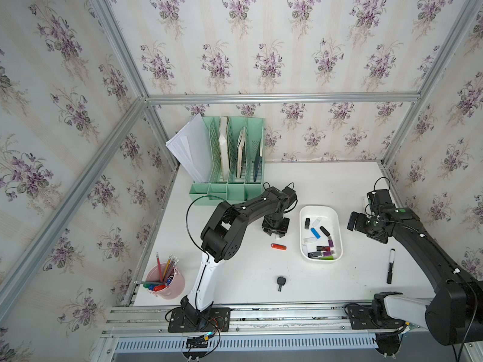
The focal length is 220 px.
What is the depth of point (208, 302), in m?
0.642
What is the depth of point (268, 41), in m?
0.833
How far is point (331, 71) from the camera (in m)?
0.918
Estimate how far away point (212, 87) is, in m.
0.955
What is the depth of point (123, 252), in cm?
84.0
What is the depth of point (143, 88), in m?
0.914
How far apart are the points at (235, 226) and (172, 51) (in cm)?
73.2
